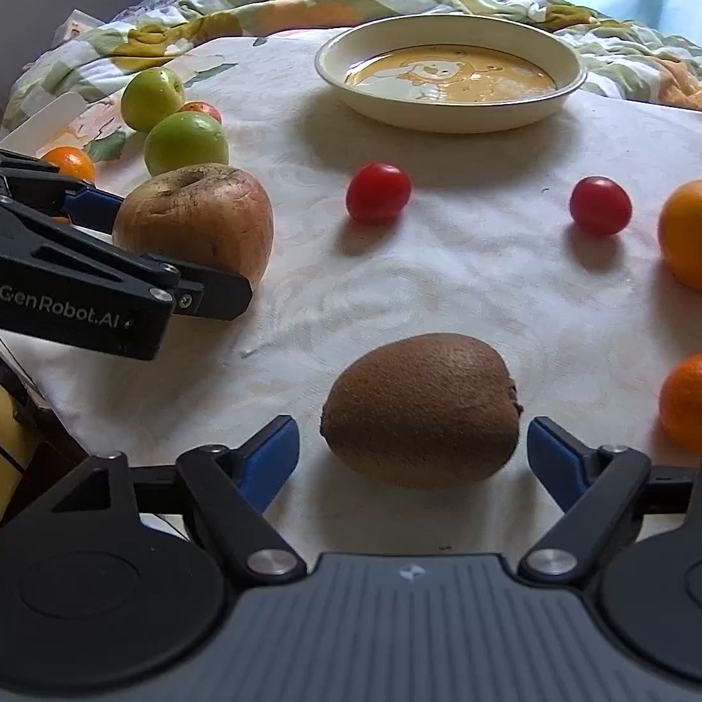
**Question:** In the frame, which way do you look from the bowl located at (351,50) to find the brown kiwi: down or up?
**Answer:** down

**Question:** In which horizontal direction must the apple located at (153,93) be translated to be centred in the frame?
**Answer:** right

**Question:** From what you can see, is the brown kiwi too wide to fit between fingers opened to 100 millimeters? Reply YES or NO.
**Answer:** NO

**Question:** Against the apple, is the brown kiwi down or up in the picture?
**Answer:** down

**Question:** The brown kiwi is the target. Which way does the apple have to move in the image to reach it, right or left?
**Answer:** right

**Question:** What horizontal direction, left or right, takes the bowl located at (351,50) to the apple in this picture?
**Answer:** left

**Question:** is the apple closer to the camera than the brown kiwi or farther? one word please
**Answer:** farther

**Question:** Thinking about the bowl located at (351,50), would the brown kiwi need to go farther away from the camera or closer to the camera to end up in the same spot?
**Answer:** farther

